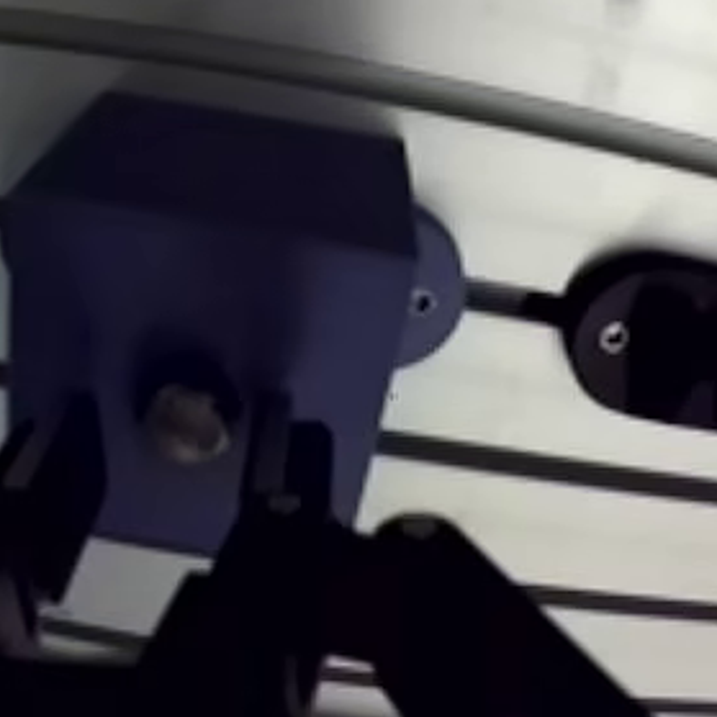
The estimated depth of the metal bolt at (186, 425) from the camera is 18.3 centimeters.
